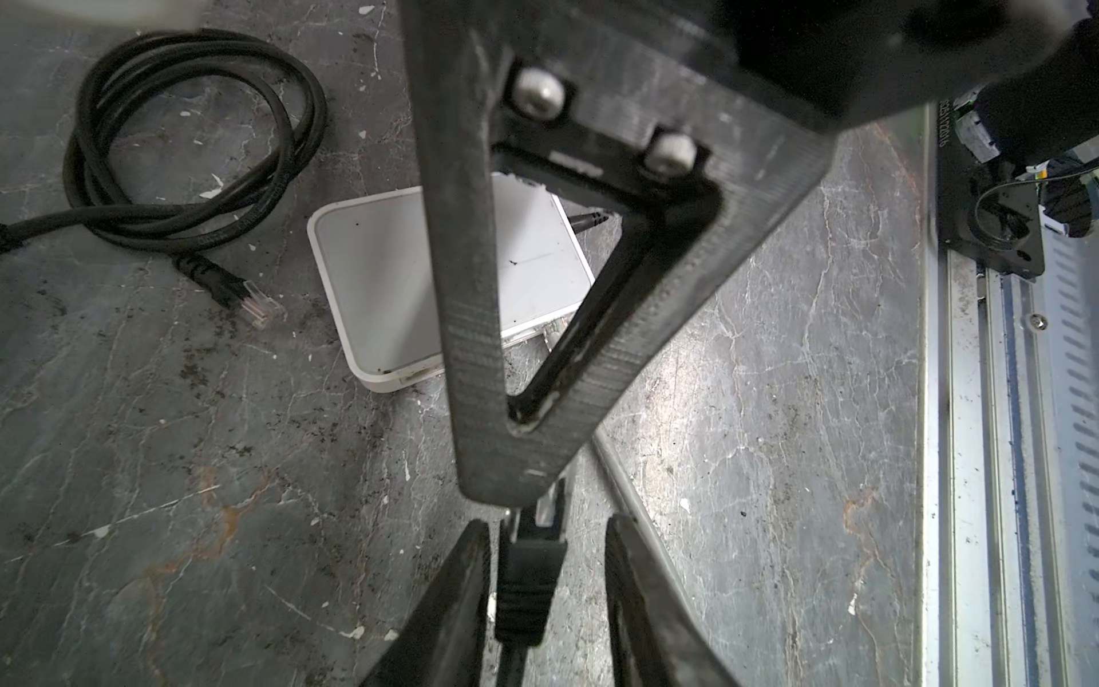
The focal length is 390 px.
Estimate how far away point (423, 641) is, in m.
0.065
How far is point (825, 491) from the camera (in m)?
0.191
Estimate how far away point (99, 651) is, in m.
0.126
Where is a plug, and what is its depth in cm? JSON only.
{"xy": [238, 294], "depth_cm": 15.2}
